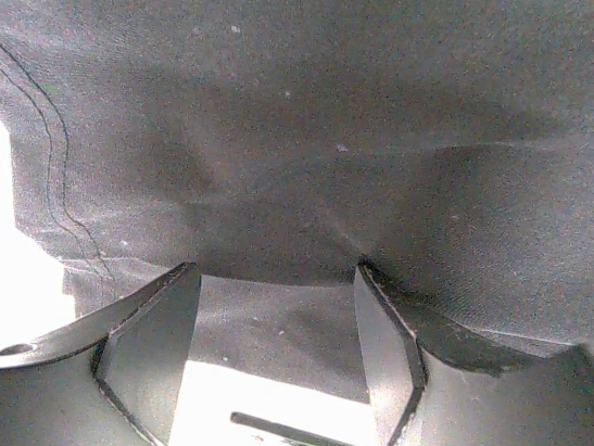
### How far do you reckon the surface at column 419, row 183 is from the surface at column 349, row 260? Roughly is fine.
around 0.04 m

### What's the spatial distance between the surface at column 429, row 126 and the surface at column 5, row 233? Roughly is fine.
around 0.19 m

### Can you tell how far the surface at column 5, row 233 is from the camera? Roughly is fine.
around 0.19 m

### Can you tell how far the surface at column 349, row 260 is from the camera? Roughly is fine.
around 0.14 m

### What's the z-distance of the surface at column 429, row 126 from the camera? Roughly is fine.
around 0.10 m

